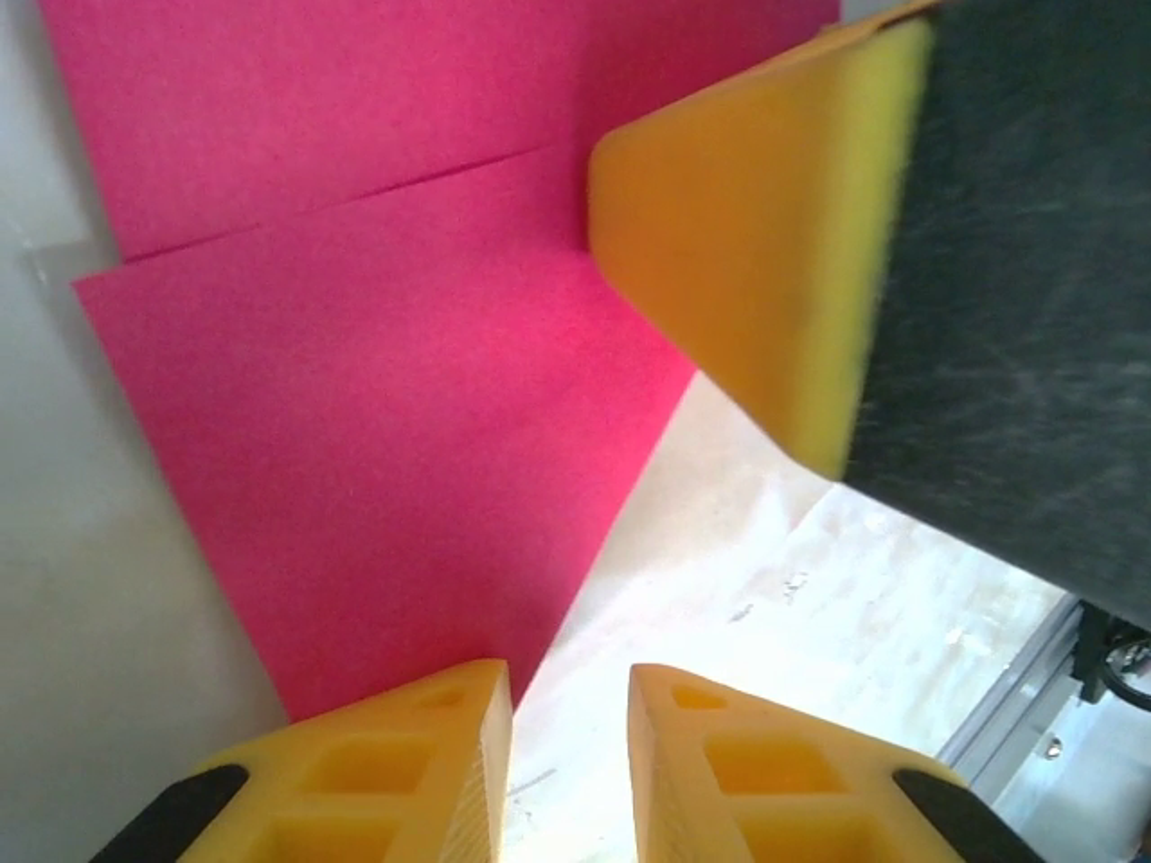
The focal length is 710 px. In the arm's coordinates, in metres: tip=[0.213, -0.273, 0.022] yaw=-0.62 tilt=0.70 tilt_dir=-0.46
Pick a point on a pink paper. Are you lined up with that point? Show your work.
Pink paper: at (398, 396)
Where the gripper would land if lowered vertically: (533, 666)
Offset right in the picture ≈ -0.017 m
Offset up in the picture ≈ 0.043 m
Picture right, in the arm's axes = (cos(yaw), sin(yaw)) = (cos(-0.62), sin(-0.62)) = (0.814, -0.581)
Picture up, in the arm's axes = (-sin(yaw), cos(yaw)) = (0.581, 0.814)
Move = offset right × picture right + offset up × picture up = -0.017 × (0.814, -0.581) + 0.043 × (0.581, 0.814) = (0.011, 0.045) m
Goal = tip + move = (0.213, -0.273) + (0.011, 0.045) = (0.224, -0.228) m
Length of the move = √(0.011² + 0.045²) = 0.046 m
Lined up (within 0.02 m)? 0.046 ≥ 0.02, so no
